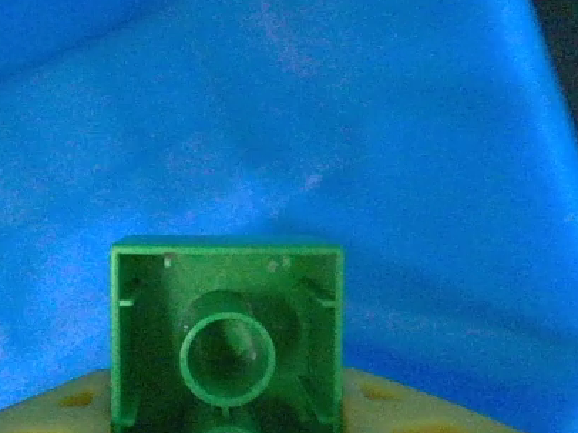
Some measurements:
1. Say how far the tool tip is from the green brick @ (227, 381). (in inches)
From the fingertips, the distance to the green brick @ (227, 381) comes to 0.7 inches.
